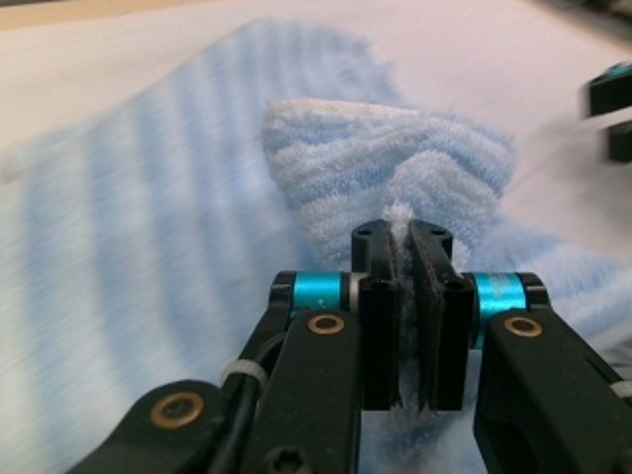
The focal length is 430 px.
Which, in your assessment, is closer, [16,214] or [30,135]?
[16,214]

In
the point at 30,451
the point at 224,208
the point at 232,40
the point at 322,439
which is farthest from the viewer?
the point at 232,40

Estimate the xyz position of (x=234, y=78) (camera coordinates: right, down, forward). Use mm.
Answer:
(-49, -97, 266)

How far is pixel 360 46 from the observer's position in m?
0.336

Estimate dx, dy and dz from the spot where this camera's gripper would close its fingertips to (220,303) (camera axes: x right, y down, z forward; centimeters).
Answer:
(-5.5, 1.8, 4.8)

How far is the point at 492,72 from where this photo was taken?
0.348 m

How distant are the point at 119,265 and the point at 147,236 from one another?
1.7cm

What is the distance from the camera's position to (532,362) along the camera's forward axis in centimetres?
6.0

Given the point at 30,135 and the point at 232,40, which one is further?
the point at 232,40

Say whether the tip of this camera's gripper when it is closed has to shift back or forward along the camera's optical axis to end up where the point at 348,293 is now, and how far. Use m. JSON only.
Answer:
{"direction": "back", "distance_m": 0.028}

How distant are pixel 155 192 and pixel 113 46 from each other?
0.135 m

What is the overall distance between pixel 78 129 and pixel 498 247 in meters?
0.204

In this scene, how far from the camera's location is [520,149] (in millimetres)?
267

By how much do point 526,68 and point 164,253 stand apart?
35.3 centimetres

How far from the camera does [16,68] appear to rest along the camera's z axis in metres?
0.239

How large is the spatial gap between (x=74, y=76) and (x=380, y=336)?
0.790 ft

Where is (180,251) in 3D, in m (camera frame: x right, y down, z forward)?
(-0.052, 0.006, 0.172)

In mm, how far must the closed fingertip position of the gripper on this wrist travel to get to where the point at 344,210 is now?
29

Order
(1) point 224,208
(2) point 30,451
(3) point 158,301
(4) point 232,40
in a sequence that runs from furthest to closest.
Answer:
(4) point 232,40 > (1) point 224,208 > (3) point 158,301 > (2) point 30,451

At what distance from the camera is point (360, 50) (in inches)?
13.06

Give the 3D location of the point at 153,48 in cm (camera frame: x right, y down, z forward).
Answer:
(-10.1, -11.8, 27.5)

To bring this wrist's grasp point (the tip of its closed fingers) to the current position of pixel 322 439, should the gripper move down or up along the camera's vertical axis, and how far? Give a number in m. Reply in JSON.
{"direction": "down", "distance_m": 0.017}

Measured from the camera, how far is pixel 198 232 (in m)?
0.180

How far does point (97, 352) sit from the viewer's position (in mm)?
141

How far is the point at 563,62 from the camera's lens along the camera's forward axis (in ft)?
1.286

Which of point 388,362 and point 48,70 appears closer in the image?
point 388,362

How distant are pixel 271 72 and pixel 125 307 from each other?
0.610 ft
